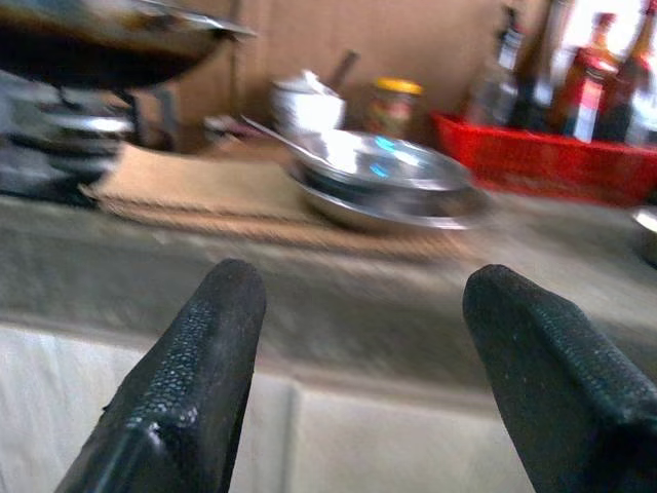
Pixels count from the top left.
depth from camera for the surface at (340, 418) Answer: 33.7 cm
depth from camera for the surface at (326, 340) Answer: 30.9 cm
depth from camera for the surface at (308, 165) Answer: 32.9 cm
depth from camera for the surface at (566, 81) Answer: 58.6 cm
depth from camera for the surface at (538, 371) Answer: 7.0 cm
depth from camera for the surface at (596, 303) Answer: 28.2 cm
